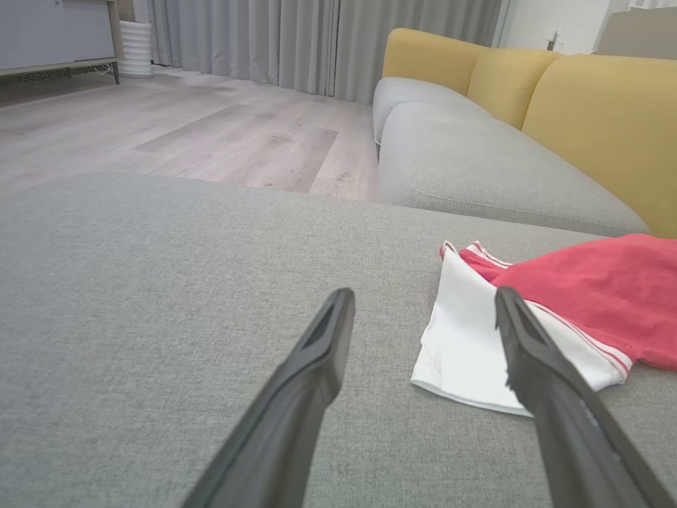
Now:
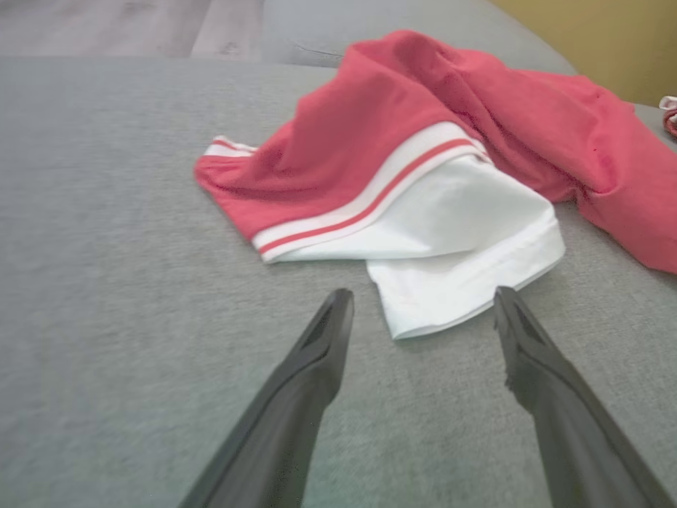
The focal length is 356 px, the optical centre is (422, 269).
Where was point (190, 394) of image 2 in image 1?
[385, 431]
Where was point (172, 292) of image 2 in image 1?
[370, 363]
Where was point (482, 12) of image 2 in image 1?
[559, 169]
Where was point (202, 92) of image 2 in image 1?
[371, 230]
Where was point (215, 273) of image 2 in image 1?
[394, 355]
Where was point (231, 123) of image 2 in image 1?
[393, 254]
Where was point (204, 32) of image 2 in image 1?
[327, 163]
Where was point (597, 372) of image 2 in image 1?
[667, 475]
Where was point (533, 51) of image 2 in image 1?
[603, 203]
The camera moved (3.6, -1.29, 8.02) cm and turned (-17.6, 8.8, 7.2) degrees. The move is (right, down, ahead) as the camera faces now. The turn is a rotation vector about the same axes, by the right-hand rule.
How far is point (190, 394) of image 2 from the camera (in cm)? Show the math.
Same point in image 1: (385, 431)
Lens distortion: small
With the camera's turn undone = (385, 431) rotated by (17.6, -8.8, -7.2) degrees = (347, 320)
Parallax in x = 347 - 190 = 157 px
Pixels from centre = 347 - 422 = -75 px
Depth = (focal length * move right - pixels from centre * move ahead) / parallax = (356 * 3.6 - (-75) * 8.02) / 157 = (1281.6 - (-601.5)) / 157 = 1883.1 / 157 = 12.0 cm
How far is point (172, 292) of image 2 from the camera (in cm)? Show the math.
Same point in image 1: (370, 363)
Lens distortion: small
With the camera's turn undone = (370, 363) rotated by (17.6, -8.8, -7.2) degrees = (321, 262)
Parallax in x = 321 - 172 = 149 px
Pixels from centre = 321 - 422 = -101 px
Depth = (focal length * move right - pixels from centre * move ahead) / parallax = (356 * 3.6 - (-101) * 8.02) / 149 = (1281.6 - (-810.02)) / 149 = 2091.62 / 149 = 14.0 cm
